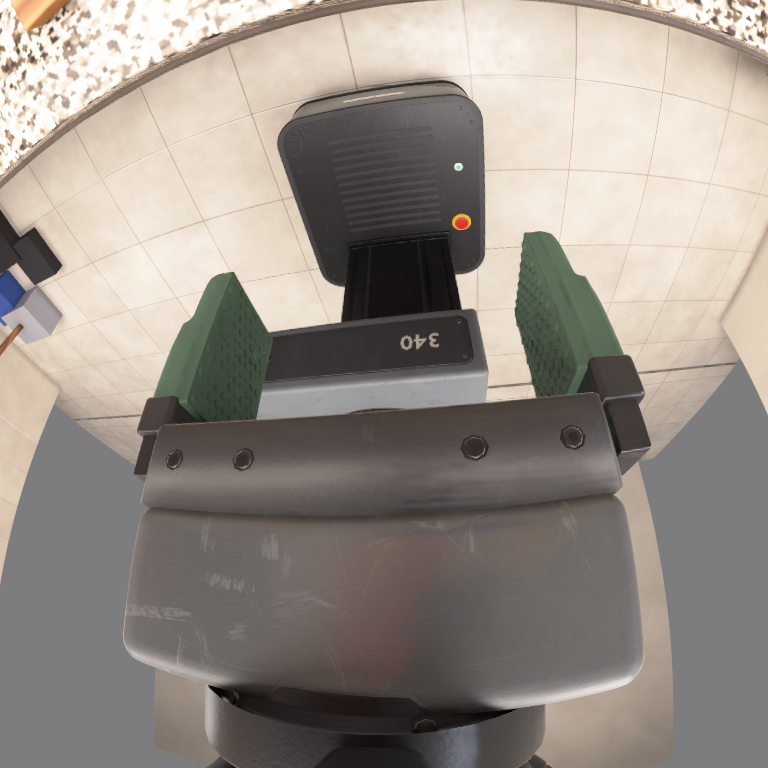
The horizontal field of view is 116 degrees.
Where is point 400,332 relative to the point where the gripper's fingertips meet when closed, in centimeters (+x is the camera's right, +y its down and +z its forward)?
(1.6, -1.5, 21.9)

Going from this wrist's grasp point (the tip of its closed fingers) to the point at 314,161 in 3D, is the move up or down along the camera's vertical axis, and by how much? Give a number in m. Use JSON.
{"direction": "up", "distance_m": 0.468}

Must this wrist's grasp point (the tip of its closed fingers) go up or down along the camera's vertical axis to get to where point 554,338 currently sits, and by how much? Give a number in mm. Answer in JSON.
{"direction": "down", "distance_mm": 21}

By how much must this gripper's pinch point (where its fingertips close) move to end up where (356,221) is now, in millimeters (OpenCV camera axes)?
(-67, -370, 756)

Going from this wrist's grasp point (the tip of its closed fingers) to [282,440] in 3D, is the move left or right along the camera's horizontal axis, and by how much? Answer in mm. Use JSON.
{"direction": "left", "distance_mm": 18}

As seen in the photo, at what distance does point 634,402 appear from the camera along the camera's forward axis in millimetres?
69

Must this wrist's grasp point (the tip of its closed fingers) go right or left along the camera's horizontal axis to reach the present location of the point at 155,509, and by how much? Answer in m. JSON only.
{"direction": "left", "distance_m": 0.046}

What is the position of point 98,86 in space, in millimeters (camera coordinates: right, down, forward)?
(-146, -152, 112)

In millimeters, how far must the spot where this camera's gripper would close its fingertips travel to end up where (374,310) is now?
672

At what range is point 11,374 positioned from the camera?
5.047ft

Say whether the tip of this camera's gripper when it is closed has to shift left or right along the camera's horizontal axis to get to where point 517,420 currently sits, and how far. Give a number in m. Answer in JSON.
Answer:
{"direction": "right", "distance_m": 0.025}

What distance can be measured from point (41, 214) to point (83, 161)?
36.8 cm

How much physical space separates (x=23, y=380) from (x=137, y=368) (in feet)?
3.042

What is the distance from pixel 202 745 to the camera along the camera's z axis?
1873 millimetres

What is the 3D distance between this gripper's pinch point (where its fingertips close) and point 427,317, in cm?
23.3

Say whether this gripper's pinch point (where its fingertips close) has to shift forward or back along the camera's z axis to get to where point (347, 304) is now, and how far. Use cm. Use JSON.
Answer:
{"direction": "forward", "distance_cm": 68.6}

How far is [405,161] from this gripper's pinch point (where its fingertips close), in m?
0.778

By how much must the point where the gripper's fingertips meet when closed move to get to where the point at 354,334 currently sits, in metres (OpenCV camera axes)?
(-0.027, -0.014, 0.227)

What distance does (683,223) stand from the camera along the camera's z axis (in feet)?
3.368

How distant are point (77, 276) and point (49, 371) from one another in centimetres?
108.5
